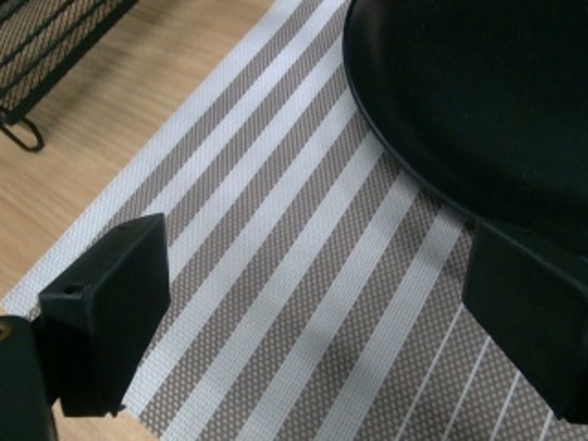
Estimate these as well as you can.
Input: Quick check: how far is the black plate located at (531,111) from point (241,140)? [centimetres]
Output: ~13.2 cm
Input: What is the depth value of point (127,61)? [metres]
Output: ~0.228 m
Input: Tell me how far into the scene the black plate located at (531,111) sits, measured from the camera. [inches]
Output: ~7.1 in
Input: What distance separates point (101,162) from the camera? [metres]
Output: ~0.197 m
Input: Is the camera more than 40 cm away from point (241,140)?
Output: nope
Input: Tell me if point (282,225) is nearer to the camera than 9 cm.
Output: nope
